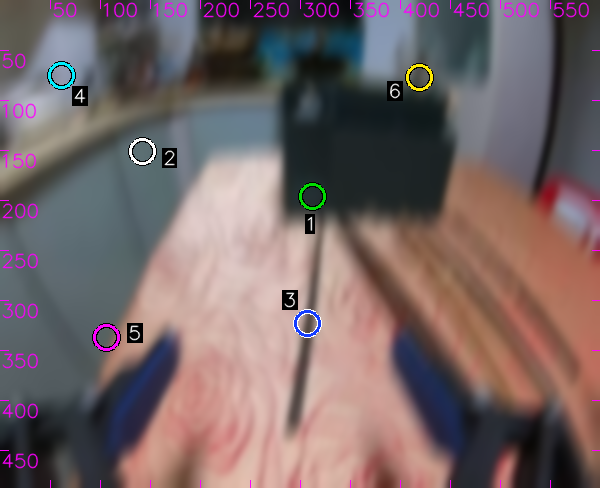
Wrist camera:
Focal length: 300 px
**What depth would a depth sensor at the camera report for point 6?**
53.8 inches.

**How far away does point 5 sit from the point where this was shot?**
25.7 inches.

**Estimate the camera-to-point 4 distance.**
28.7 inches.

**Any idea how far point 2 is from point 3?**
36.3 inches.

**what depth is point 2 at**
34.2 inches.

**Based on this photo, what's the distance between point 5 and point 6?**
71.6 inches.

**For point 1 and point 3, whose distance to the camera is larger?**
Point 1.

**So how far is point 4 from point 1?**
46.1 inches.

